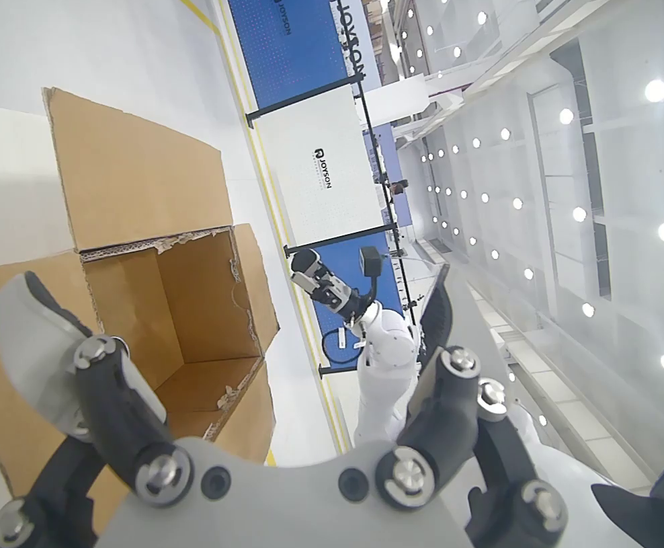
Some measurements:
The open cardboard box near (137, 177) and the spot at (251, 20) differ in depth, and the closer of them is the open cardboard box near (137, 177).
Measured from the camera, the spot at (294, 197) is 10.4 feet away.
From the lens, the spot at (71, 79) is about 3.4 feet away.
In the real scene, the open cardboard box near (137, 177) and the spot at (71, 79) are separated by 4.2 feet, point to point.
In the real scene, the spot at (294, 197) and the spot at (220, 54) are separated by 4.7 feet, point to point.
The camera is separated from the spot at (628, 292) by 15.2 feet.
The camera sees the spot at (372, 203) at a depth of 10.1 feet.
